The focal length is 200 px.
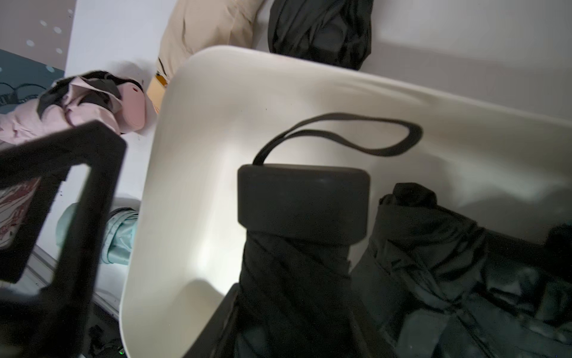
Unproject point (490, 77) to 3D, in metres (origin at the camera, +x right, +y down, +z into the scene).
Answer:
(0.155, -0.071, 0.152)

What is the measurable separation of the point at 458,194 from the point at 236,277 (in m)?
0.221

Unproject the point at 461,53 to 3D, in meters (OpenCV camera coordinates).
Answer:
(0.137, -0.091, 0.157)

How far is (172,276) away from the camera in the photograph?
210 millimetres

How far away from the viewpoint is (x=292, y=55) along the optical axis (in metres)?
0.144

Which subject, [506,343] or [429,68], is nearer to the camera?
[506,343]

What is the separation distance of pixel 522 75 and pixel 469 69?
3.3 cm

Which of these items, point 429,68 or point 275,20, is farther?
point 429,68

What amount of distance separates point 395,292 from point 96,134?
166 millimetres

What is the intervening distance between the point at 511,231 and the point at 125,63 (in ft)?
1.419

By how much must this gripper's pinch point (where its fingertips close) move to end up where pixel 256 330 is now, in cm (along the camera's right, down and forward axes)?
(-1.1, -0.3, -2.8)

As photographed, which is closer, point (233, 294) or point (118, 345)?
point (233, 294)

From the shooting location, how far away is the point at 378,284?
13.2 cm

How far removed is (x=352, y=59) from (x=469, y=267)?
141 mm

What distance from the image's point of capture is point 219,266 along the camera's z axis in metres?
0.227

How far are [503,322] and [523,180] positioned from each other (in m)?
0.097

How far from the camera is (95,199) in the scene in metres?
0.078

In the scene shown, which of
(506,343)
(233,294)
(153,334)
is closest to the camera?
(233,294)

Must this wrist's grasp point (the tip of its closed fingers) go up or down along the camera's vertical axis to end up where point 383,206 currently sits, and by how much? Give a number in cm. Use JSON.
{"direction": "up", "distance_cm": 3.1}

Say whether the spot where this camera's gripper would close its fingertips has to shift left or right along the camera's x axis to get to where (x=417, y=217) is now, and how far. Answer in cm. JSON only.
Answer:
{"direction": "right", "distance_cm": 8.1}

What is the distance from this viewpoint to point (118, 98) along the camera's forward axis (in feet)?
0.723

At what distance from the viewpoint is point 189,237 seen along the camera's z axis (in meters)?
0.216

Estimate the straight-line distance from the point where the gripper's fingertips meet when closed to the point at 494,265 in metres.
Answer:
0.123

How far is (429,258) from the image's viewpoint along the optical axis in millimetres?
115

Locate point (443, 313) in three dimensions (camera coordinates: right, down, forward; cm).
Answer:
(8.8, 7.2, 11.3)

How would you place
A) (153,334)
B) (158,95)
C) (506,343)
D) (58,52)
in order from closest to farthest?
(506,343) → (153,334) → (158,95) → (58,52)

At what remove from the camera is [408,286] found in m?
0.119
